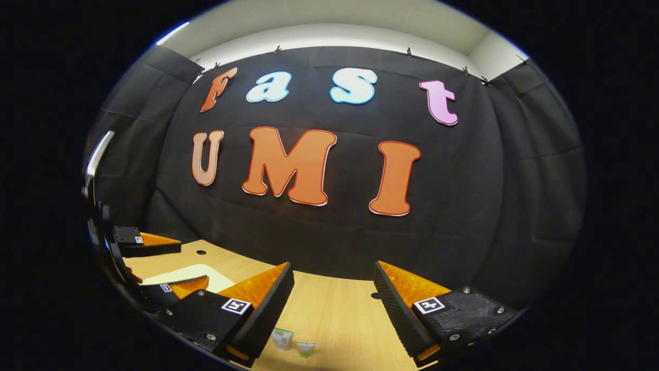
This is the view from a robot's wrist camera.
**For this image, determine the depth of the surface at (302, 119). Give it in centimetres.**
62.5 cm.

**Estimate the distance between the camera and the surface at (263, 92). Give it in centimetres.**
66.4 cm.

**Give me the range from the camera to the surface at (343, 279). Give it in centimetres.**
63.2 cm.

**Along the viewing direction, how far away is the surface at (361, 232), in centimetres?**
59.7 cm.

**How far is the surface at (369, 74) from where the picture was taken, in centimetres?**
59.4 cm.

**Guess how far the surface at (310, 238) is from the lens. Give it in centimetres.**
62.7 cm.

